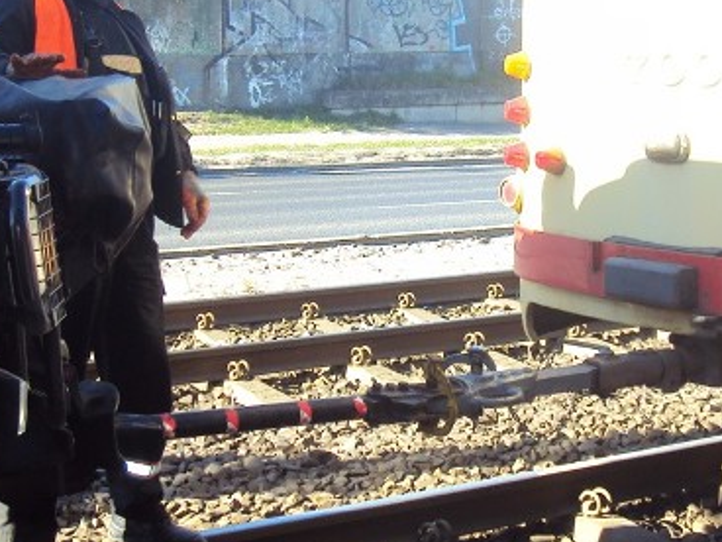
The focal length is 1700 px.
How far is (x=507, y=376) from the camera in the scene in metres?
5.78

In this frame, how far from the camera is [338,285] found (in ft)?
33.9

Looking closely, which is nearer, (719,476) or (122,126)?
(122,126)

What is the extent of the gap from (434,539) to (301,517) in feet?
1.56

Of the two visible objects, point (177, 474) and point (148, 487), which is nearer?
point (148, 487)

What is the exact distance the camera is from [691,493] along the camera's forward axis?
6353mm

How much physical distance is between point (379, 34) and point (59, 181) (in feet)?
101

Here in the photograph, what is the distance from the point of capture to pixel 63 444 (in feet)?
12.3

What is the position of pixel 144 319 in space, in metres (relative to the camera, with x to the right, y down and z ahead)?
(-0.70, 0.16, 5.55)

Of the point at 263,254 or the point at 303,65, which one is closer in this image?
the point at 263,254

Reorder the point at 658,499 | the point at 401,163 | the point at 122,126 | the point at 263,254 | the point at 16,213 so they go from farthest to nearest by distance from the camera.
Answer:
the point at 401,163
the point at 263,254
the point at 658,499
the point at 122,126
the point at 16,213

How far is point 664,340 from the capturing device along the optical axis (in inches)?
356

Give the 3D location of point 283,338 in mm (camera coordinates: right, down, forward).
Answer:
(-398, 349, 8759)

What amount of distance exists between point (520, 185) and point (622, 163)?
27.0 inches

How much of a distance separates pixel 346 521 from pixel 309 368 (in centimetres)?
294

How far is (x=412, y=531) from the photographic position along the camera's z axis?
5.62 meters

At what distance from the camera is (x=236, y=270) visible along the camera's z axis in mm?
11560

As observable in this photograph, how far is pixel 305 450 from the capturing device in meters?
7.02

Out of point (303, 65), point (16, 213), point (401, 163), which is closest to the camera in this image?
point (16, 213)

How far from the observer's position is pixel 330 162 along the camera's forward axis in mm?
23860

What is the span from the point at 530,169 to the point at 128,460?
311cm

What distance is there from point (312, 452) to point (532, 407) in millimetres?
1341

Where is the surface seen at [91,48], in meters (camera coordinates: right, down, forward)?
(-0.84, -0.69, 5.35)
